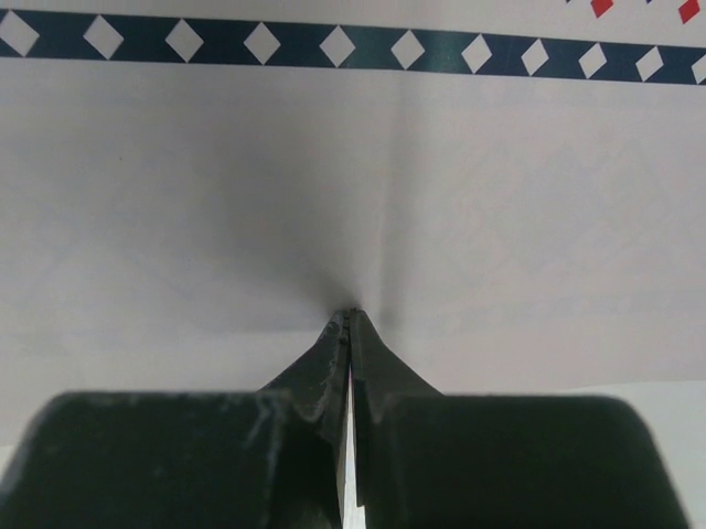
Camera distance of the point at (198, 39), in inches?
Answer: 4.0 in
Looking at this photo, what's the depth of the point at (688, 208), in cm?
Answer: 15.0 cm
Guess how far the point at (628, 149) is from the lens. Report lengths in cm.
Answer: 13.5 cm
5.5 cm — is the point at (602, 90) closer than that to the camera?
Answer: no
